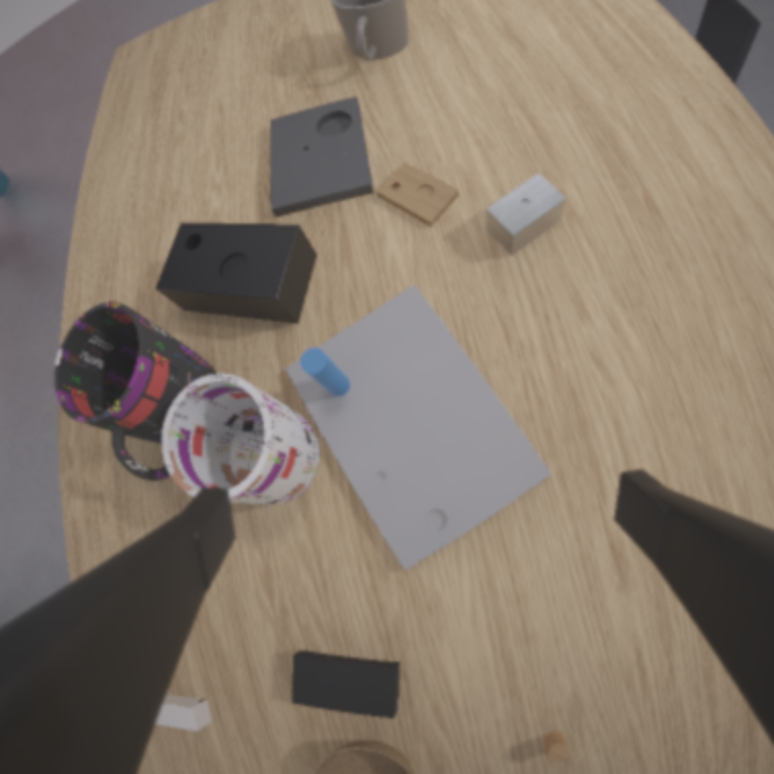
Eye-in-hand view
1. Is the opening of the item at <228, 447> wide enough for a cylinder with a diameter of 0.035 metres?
yes
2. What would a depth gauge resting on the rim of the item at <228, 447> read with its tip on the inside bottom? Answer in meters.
0.092
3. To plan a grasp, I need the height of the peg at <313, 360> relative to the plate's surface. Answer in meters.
0.066
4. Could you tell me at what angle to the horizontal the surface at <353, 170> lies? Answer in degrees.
0
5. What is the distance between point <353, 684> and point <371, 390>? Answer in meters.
0.234
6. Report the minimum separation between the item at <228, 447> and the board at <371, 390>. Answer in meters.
0.006
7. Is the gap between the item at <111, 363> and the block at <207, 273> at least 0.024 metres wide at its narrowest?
yes
